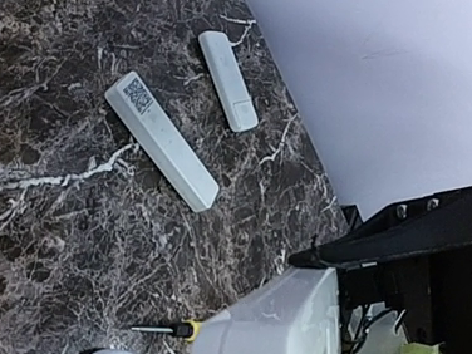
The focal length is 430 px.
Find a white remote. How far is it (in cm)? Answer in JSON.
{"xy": [139, 111], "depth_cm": 36.7}
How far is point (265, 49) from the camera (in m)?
0.695
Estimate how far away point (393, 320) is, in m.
0.884
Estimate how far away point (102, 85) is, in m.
0.362
